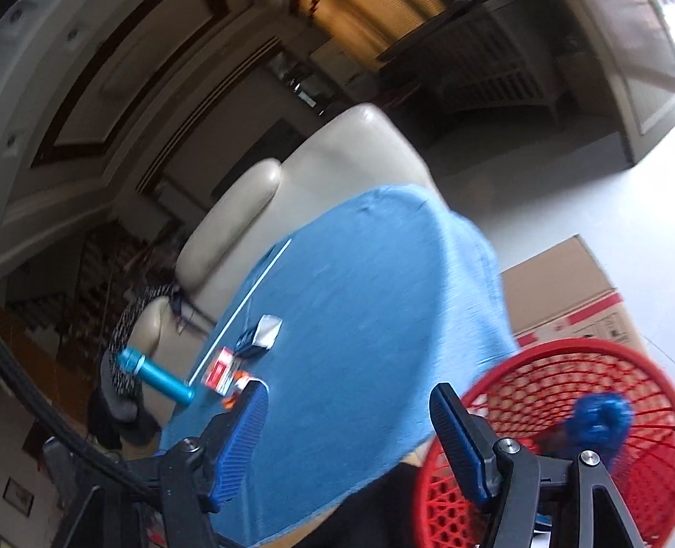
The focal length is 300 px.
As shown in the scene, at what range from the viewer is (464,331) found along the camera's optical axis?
27.3 cm

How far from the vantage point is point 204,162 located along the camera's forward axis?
14.345 ft

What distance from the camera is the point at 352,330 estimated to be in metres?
0.365

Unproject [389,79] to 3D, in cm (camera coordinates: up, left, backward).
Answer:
(277.0, -69.5, -354.6)

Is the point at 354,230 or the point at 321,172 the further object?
the point at 321,172

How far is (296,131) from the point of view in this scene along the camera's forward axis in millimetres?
4436

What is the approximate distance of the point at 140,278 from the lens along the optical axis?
3.150 m

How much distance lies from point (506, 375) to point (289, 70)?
5216 millimetres

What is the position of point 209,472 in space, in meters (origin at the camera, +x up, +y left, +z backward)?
(-0.054, 0.037, -0.065)

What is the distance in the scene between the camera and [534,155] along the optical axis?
1.304 metres

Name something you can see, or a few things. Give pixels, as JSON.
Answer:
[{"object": "red basket", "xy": [652, 376]}]

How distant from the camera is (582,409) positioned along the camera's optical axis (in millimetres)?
181

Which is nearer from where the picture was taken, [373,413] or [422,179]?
[373,413]

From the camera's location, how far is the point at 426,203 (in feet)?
1.463

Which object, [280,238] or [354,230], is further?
[280,238]

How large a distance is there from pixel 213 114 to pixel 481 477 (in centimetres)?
527.6

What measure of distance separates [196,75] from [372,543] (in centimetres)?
518.4

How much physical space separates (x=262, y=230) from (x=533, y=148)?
1534 mm
